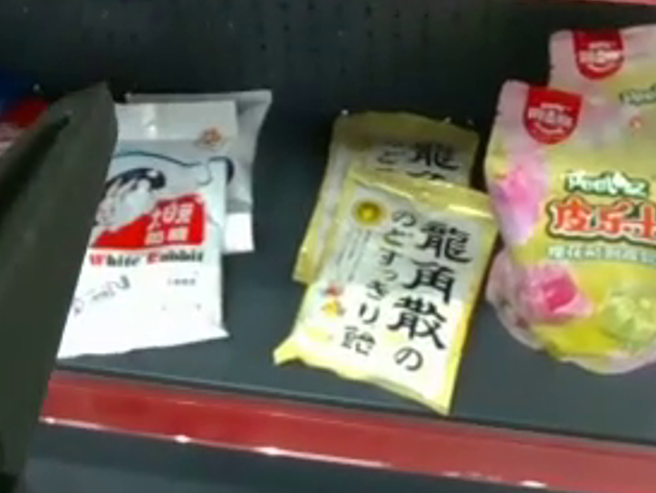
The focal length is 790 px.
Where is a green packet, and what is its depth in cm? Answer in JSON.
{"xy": [630, 198], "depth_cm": 50.0}
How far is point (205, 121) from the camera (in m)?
0.69
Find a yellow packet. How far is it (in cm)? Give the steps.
Position in the image: (392, 272)
Endpoints: (328, 261), (472, 306)
Size in the image = √((472 − 328)² + (306 − 261)²) = 151 px
Physical size ≈ 11.5 cm
Depth = focal length × physical size ÷ size in the image = 790 × 11.5 ÷ 151 = 60.2 cm
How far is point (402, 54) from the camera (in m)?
0.71
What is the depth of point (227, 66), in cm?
74.6
